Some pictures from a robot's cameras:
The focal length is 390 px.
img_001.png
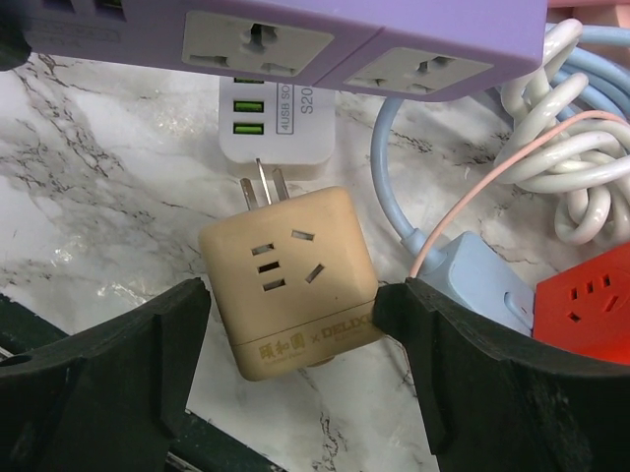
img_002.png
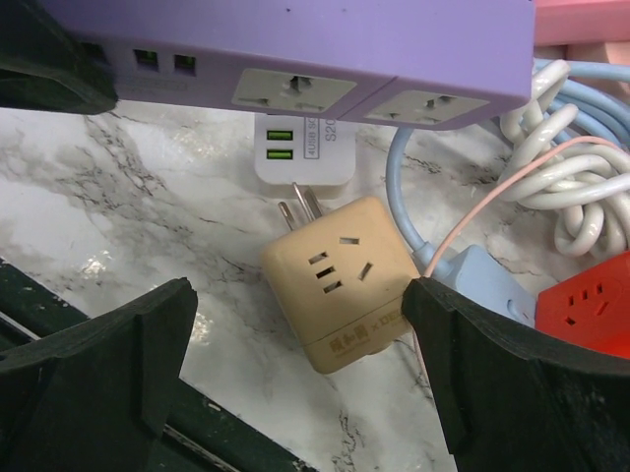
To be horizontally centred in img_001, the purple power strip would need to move left.
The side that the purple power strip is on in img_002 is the left.
